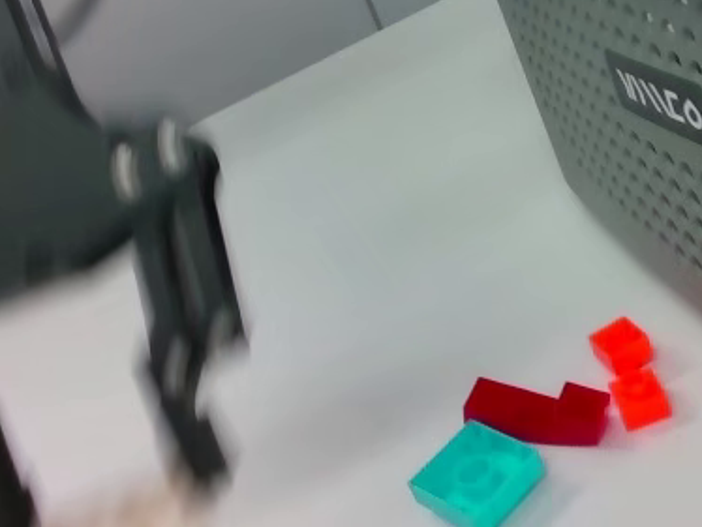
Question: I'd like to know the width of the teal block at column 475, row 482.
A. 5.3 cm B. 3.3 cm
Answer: B

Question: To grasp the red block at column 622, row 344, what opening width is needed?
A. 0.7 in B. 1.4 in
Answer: A

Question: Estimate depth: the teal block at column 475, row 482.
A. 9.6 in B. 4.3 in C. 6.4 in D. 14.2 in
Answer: D

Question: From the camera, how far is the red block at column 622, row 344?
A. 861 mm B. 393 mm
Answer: B

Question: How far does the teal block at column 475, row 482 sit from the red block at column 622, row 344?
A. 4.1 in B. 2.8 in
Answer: B

